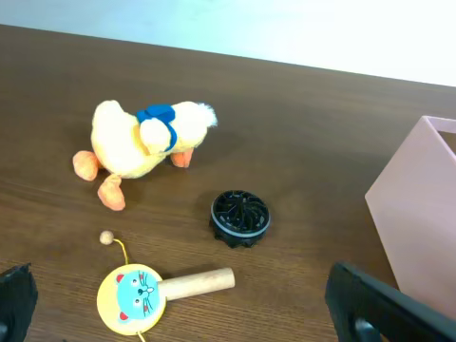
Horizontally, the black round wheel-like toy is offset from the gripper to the right.
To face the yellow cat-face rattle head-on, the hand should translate 3.4 centimetres left and 10.4 centimetres down.
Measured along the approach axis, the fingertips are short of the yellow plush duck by 19.4 centimetres.
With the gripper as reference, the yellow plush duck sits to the left.
